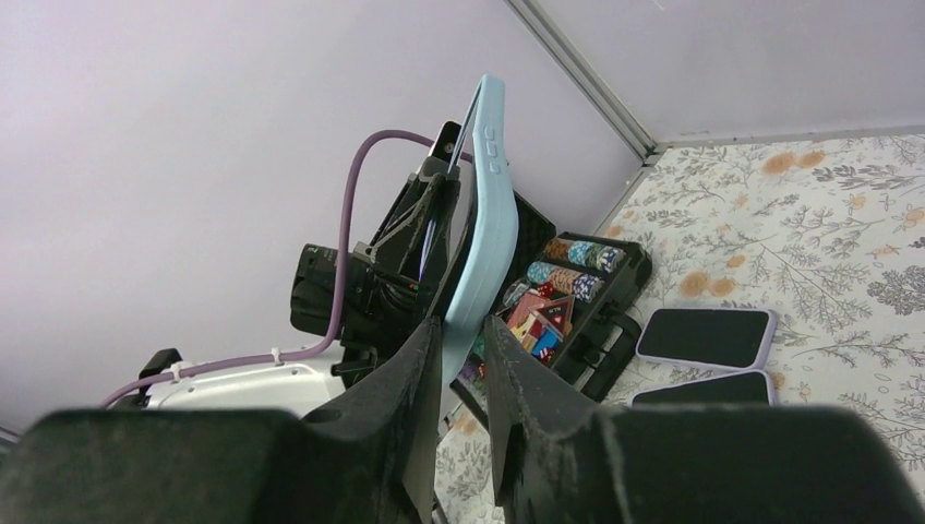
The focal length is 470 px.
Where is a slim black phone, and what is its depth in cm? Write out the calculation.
Position in the image: (711, 338)
Opposite edges: (639, 338), (771, 340)
Size in pixels = √((771 - 639)² + (340 - 338)²) = 132 px
Real size ≈ 14.9 cm
Depth = focal length · real size / size in pixels = 470 · 14.9 / 132 = 53.1 cm
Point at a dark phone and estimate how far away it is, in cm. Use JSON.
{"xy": [736, 388], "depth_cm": 46.1}
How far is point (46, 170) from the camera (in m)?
0.650
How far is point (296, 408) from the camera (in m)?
0.396
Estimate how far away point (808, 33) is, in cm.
51.4
